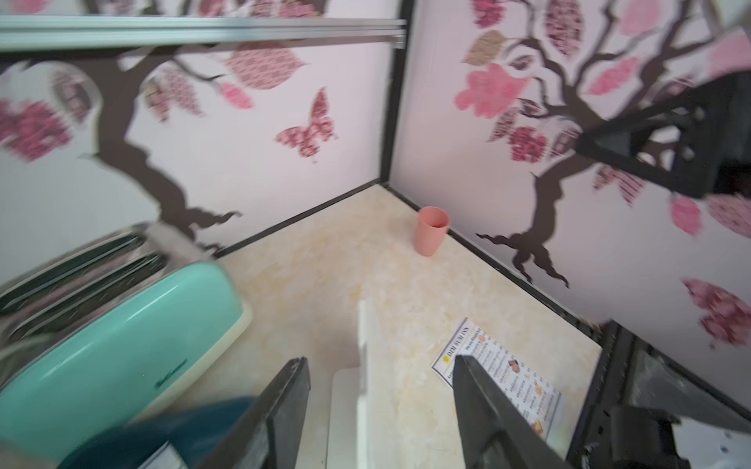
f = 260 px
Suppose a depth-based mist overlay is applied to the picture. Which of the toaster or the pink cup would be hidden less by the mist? The toaster.
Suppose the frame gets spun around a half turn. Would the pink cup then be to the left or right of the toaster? Left.
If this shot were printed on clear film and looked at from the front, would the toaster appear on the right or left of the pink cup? Left.
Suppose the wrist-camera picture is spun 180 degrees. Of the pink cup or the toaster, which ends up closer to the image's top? The toaster.
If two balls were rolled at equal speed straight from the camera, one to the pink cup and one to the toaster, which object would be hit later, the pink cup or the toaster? The pink cup.
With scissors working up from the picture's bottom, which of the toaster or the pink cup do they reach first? The toaster.
